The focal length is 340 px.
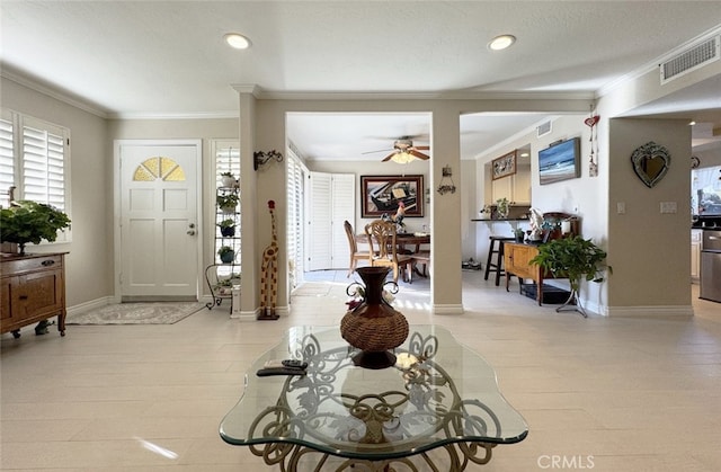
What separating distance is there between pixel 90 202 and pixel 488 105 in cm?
456

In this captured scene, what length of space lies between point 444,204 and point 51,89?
409 centimetres

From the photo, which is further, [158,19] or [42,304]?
[42,304]

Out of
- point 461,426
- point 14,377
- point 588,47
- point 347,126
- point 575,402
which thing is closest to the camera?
point 461,426

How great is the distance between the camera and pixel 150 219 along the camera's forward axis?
13.7 feet

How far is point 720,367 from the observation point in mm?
2215

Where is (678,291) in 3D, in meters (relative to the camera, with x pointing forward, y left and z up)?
(3.45, -3.25, -0.56)

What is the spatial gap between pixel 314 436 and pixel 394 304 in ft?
9.61

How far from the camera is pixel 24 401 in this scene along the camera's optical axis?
1.86 meters

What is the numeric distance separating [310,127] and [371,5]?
108 inches

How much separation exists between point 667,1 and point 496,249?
176 inches

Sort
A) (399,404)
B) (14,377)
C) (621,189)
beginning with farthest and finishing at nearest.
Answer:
1. (621,189)
2. (14,377)
3. (399,404)

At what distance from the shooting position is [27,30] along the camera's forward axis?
2303mm

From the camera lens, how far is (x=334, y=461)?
1396 millimetres

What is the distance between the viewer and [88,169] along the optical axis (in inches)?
151

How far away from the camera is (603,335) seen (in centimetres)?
287

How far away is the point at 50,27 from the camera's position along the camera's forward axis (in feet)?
7.43

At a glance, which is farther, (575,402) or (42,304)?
(42,304)

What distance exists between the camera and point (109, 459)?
4.59 feet

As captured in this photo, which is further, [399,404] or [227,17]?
[227,17]

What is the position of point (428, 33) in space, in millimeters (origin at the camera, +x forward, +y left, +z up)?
(2367, -478, 1424)

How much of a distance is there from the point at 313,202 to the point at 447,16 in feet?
15.3

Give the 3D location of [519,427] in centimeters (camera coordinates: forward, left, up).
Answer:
(105, -49, -59)
